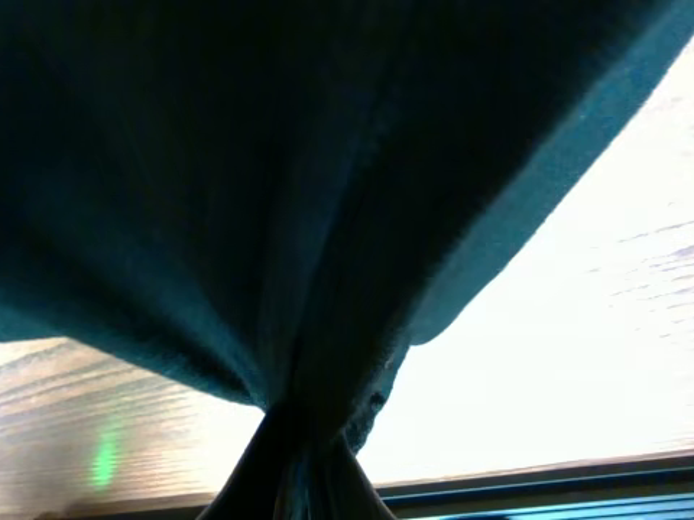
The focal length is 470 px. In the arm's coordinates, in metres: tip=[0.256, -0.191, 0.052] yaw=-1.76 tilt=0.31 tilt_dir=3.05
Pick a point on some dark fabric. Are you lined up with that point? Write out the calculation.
Dark fabric: at (221, 187)
Spot straight below the gripper: (294, 254)
Gap right in the image ≈ -0.019 m
Gap up in the image ≈ 0.017 m
Image right, in the arm's axes = (cos(yaw), sin(yaw)) = (cos(-1.76), sin(-1.76)) = (-0.188, -0.982)
Image up, in the arm's axes = (-sin(yaw), cos(yaw)) = (0.982, -0.188)
Move = gap right × image right + gap up × image up = -0.019 × (-0.188, -0.982) + 0.017 × (0.982, -0.188) = (0.020, 0.015) m
Goal = tip + move = (0.256, -0.191) + (0.020, 0.015) = (0.276, -0.176) m
Length of the move = √(0.020² + 0.015²) = 0.025 m
Lined up (within 0.02 m)? 0.025 ≥ 0.02, so no
